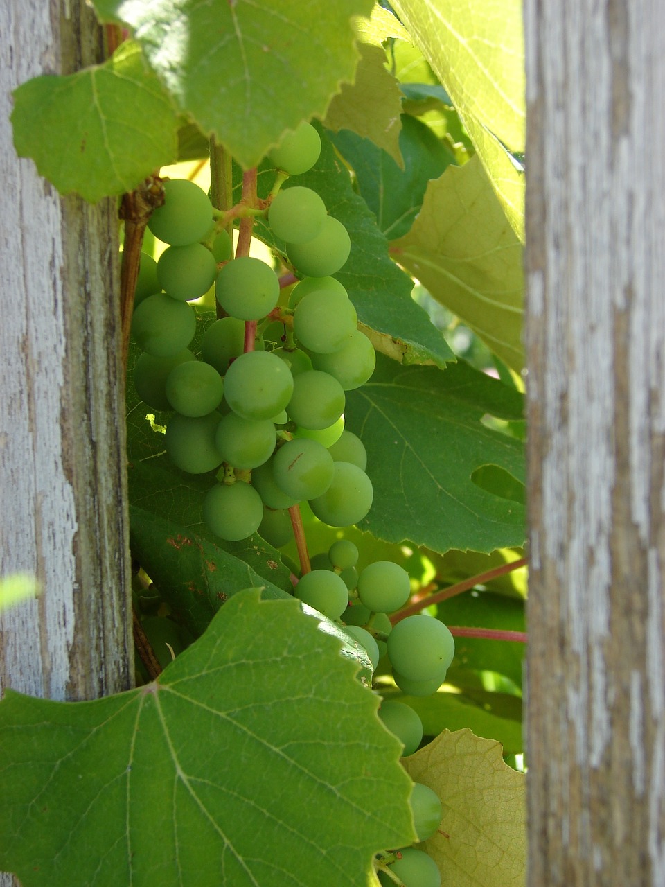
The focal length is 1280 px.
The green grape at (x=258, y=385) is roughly 1.4cm across.
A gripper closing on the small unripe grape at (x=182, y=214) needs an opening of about 1.2cm.
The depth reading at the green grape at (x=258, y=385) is 24.5cm.
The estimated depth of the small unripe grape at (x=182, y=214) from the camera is 24.4cm.
